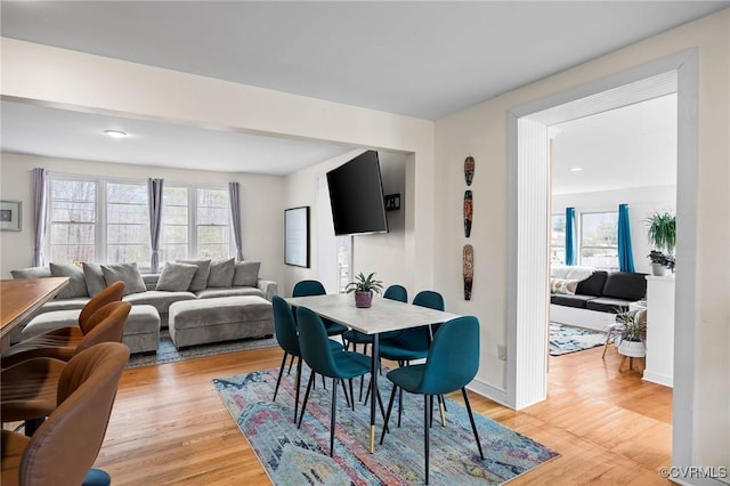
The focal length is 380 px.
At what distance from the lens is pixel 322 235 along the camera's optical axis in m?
5.79

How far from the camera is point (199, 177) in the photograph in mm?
6594

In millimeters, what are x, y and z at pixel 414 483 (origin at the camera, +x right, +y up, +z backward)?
(266, -1285, -2055)

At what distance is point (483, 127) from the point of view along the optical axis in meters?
3.28

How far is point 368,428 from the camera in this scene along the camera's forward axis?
265cm

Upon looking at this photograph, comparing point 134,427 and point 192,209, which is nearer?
point 134,427

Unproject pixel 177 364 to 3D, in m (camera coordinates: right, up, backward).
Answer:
(-1.96, -1.27, -4.00)

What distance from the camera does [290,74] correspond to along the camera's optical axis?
2.73 meters

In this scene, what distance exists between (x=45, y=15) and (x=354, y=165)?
8.33 ft

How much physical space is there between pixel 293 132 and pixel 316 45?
90 centimetres

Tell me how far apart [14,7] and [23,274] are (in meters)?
4.17

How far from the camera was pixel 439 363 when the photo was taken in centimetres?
205

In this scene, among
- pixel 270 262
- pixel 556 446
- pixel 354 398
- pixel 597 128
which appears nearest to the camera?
pixel 556 446

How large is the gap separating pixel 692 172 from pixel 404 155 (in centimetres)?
238

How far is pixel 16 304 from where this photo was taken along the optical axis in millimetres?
1566

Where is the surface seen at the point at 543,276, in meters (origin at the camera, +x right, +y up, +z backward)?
(1.48, -0.28, -3.17)

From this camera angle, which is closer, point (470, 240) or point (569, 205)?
point (470, 240)

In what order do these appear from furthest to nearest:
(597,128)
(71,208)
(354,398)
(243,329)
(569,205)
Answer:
(569,205) → (71,208) → (243,329) → (597,128) → (354,398)

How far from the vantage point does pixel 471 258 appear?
3387 mm

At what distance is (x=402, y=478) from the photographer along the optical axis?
6.86 ft

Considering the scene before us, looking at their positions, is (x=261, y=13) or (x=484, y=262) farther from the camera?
(x=484, y=262)

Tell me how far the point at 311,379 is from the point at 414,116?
2536mm

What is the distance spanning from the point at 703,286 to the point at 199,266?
5.98 m
